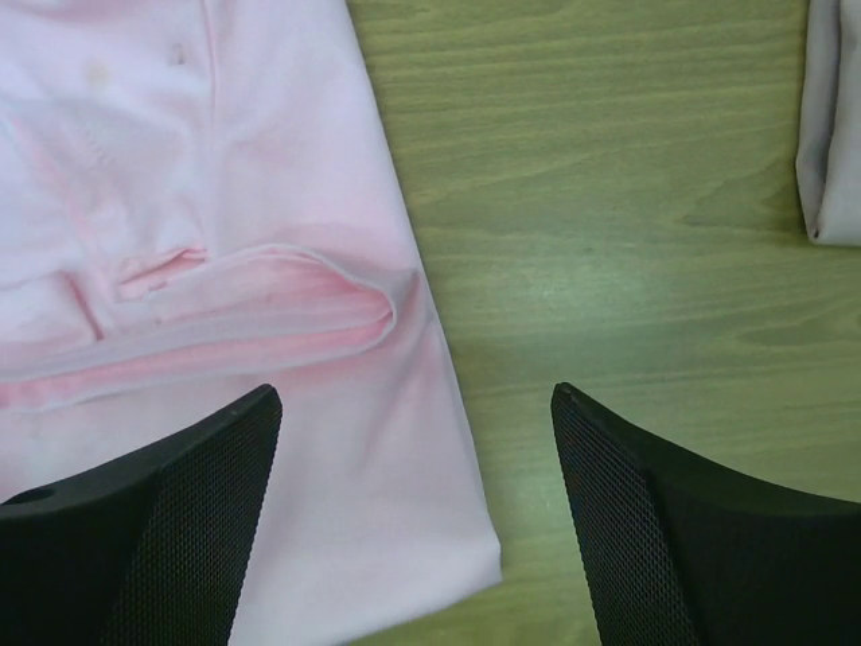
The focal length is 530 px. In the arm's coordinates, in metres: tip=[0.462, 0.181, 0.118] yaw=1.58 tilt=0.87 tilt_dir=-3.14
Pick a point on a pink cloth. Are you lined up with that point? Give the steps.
Pink cloth: at (207, 242)
Going straight down, the gripper lands at: (421, 366)
Offset right in the picture ≈ -0.100 m
Offset up in the picture ≈ 0.061 m
Picture right, in the arm's axes = (cos(yaw), sin(yaw)) = (cos(1.58), sin(1.58)) = (-0.009, 1.000)
Picture up, in the arm's axes = (-sin(yaw), cos(yaw)) = (-1.000, -0.009)
Move = offset right × picture right + offset up × picture up = -0.100 × (-0.009, 1.000) + 0.061 × (-1.000, -0.009) = (-0.060, -0.101) m
Target = tip + move = (0.462, 0.181) + (-0.060, -0.101) = (0.402, 0.080) m
Length of the move = √((-0.060)² + (-0.101)²) = 0.117 m
Lined up (within 0.02 m)? 0.117 ≥ 0.02, so no
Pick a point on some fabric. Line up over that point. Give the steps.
Fabric: at (829, 141)
Going straight down, the gripper lands at: (421, 366)
Offset right in the picture ≈ 0.188 m
Offset up in the picture ≈ 0.101 m
Picture right, in the arm's axes = (cos(yaw), sin(yaw)) = (cos(1.58), sin(1.58)) = (-0.009, 1.000)
Picture up, in the arm's axes = (-sin(yaw), cos(yaw)) = (-1.000, -0.009)
Move = offset right × picture right + offset up × picture up = 0.188 × (-0.009, 1.000) + 0.101 × (-1.000, -0.009) = (-0.103, 0.187) m
Target = tip + move = (0.462, 0.181) + (-0.103, 0.187) = (0.359, 0.368) m
Length of the move = √((-0.103)² + 0.187²) = 0.213 m
Lined up already (within 0.02 m)? 0.213 ≥ 0.02, so no
